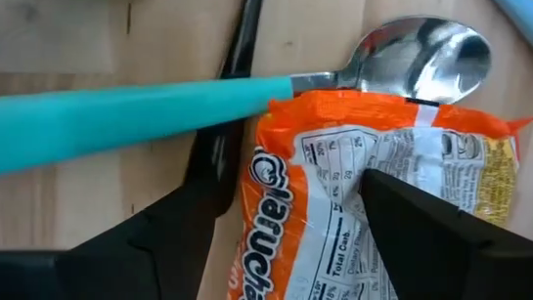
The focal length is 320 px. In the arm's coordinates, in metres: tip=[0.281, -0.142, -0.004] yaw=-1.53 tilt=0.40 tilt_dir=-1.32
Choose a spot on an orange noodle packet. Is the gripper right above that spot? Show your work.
Orange noodle packet: at (337, 217)
Spot straight below the gripper: (291, 181)
Gap right in the image ≈ 0.006 m
Gap up in the image ≈ -0.004 m
Image right, in the arm's axes = (cos(yaw), sin(yaw)) = (cos(-1.53), sin(-1.53)) = (0.041, -0.999)
Image up, in the arm's axes = (-sin(yaw), cos(yaw)) = (0.999, 0.041)
Move = gap right × image right + gap up × image up = 0.006 × (0.041, -0.999) + (-0.004) × (0.999, 0.041) = (-0.004, -0.006) m
Target = tip + move = (0.281, -0.142) + (-0.004, -0.006) = (0.277, -0.148) m
Length of the move = √((-0.004)² + (-0.006)²) = 0.007 m
Lined up (within 0.02 m)? 0.007 < 0.02, so yes
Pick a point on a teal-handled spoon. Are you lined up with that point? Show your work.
Teal-handled spoon: at (122, 119)
Spot straight below the gripper: (291, 181)
Gap right in the image ≈ -0.051 m
Gap up in the image ≈ 0.028 m
Image right, in the arm's axes = (cos(yaw), sin(yaw)) = (cos(-1.53), sin(-1.53)) = (0.041, -0.999)
Image up, in the arm's axes = (-sin(yaw), cos(yaw)) = (0.999, 0.041)
Move = gap right × image right + gap up × image up = -0.051 × (0.041, -0.999) + 0.028 × (0.999, 0.041) = (0.026, 0.052) m
Target = tip + move = (0.281, -0.142) + (0.026, 0.052) = (0.307, -0.090) m
Length of the move = √(0.026² + 0.052²) = 0.058 m
Lined up (within 0.02 m)? 0.058 ≥ 0.02, so no
